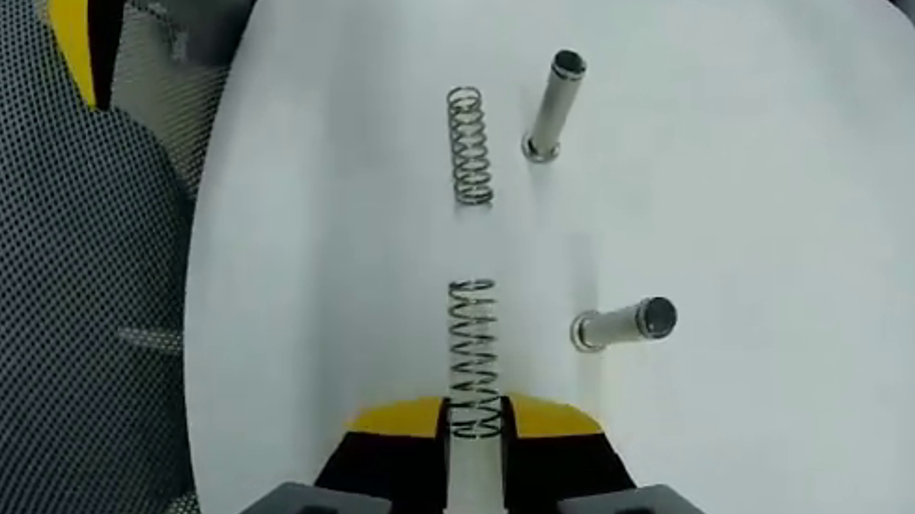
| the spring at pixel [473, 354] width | 1.7 cm |
